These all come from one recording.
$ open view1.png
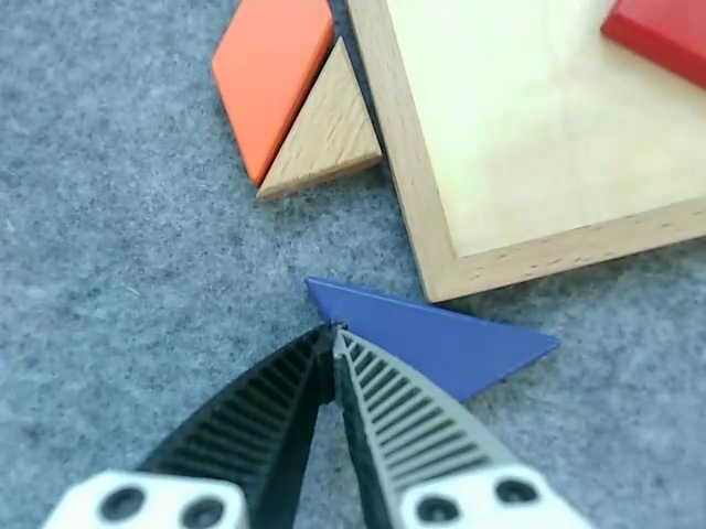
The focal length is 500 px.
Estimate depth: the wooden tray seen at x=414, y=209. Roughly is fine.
I'd say 125 mm.
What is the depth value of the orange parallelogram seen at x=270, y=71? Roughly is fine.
129 mm.
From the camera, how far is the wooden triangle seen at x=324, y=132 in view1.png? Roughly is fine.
The wooden triangle seen at x=324, y=132 in view1.png sits about 127 mm away.
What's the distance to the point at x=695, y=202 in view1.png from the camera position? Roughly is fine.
It's roughly 121 mm from the lens.
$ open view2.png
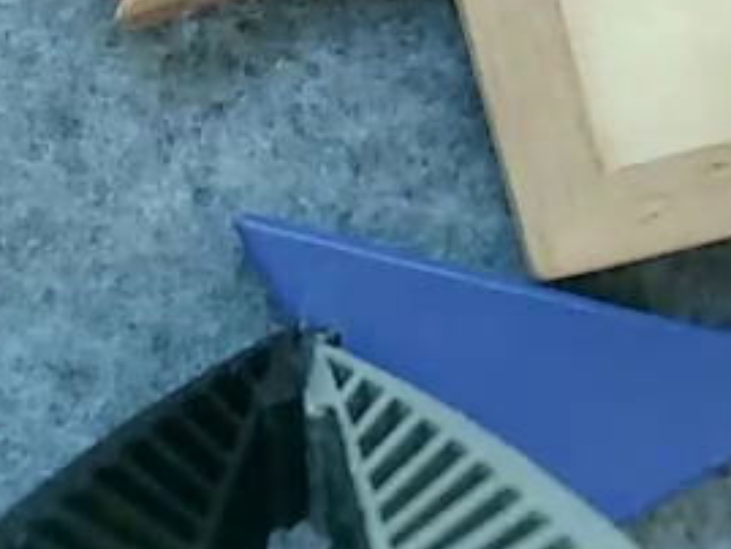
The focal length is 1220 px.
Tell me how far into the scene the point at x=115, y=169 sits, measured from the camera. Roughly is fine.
Close to 134 mm.
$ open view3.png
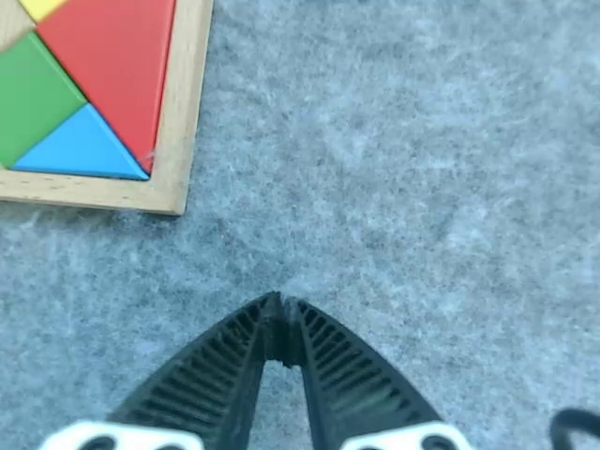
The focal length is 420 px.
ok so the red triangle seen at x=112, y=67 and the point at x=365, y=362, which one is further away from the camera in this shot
My answer is the red triangle seen at x=112, y=67.
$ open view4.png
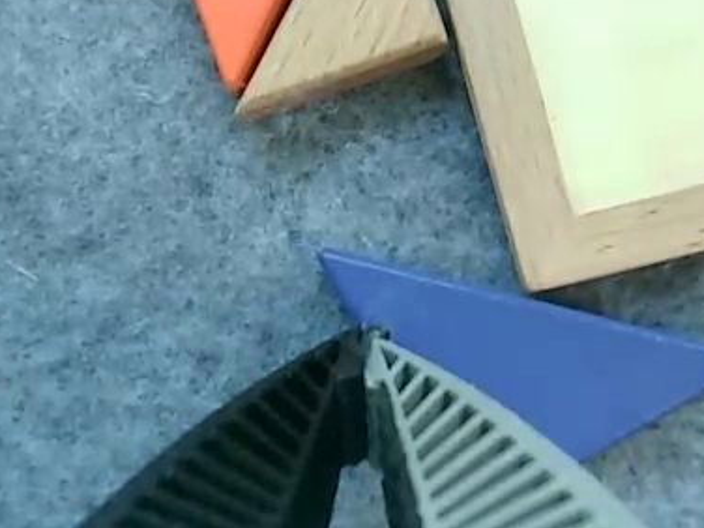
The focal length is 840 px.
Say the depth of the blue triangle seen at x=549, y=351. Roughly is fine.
Around 120 mm.
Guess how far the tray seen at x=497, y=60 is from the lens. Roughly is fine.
About 124 mm from the camera.
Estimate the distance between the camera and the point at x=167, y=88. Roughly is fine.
About 138 mm from the camera.
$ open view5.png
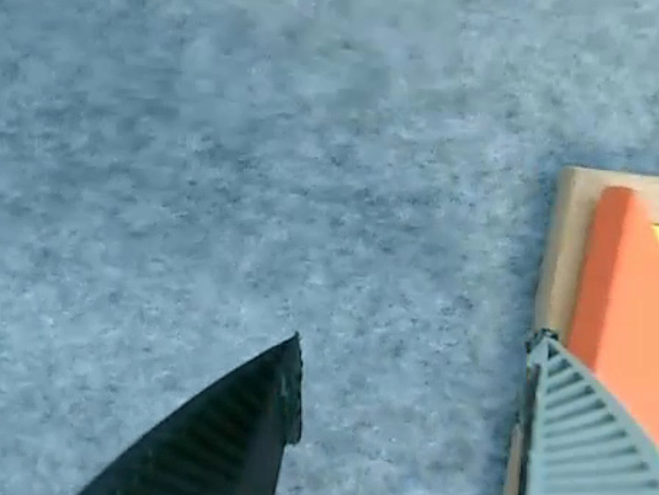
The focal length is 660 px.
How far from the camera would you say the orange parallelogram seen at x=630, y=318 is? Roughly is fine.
That's 134 mm.
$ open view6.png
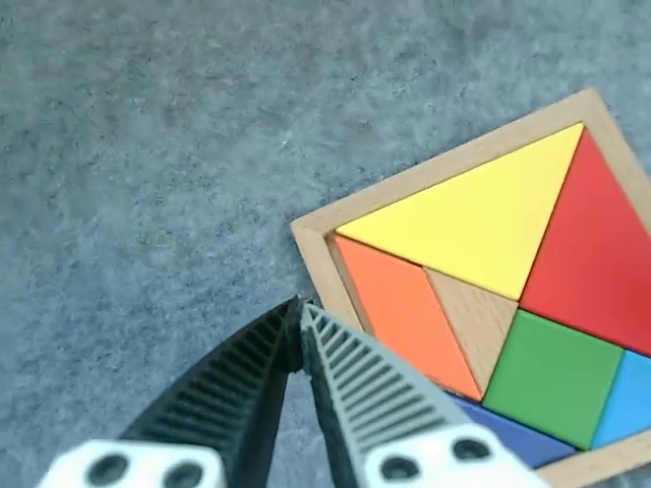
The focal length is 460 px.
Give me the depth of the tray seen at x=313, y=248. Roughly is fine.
About 170 mm from the camera.
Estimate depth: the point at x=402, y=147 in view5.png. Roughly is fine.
Roughly 138 mm.
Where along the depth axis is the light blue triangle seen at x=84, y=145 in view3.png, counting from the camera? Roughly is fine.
I'd say 137 mm.
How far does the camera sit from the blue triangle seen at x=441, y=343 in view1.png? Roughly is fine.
Its depth is about 121 mm.
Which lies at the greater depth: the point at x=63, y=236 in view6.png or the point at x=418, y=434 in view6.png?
The point at x=63, y=236 in view6.png lies farther out.
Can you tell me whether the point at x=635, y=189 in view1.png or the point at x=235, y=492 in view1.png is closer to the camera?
Looks like the point at x=235, y=492 in view1.png.
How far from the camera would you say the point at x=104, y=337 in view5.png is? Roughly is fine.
About 145 mm from the camera.
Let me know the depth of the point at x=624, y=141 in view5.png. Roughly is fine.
Roughly 138 mm.
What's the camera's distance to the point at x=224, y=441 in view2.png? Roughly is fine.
Estimated at 112 mm.
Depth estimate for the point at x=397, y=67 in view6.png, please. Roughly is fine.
185 mm or so.
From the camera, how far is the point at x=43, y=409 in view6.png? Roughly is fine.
That's 184 mm.
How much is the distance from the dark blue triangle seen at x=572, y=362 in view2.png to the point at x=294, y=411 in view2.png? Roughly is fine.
Looks like 28 mm.
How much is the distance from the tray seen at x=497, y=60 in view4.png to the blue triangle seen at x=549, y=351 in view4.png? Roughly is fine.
My estimate is 43 mm.
